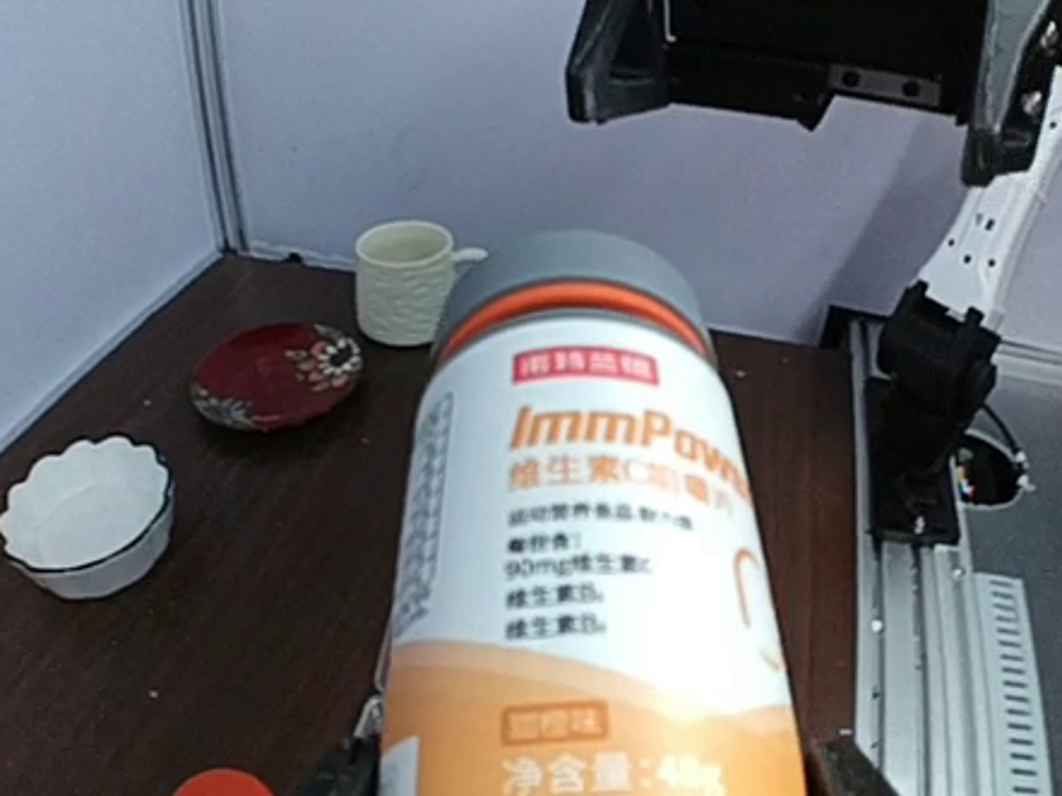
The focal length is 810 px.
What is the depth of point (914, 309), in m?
0.547
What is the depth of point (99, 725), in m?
0.397
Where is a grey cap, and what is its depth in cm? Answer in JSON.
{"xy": [546, 258], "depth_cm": 13.1}
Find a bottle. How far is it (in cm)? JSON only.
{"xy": [594, 758], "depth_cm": 7.1}
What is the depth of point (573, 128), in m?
0.772
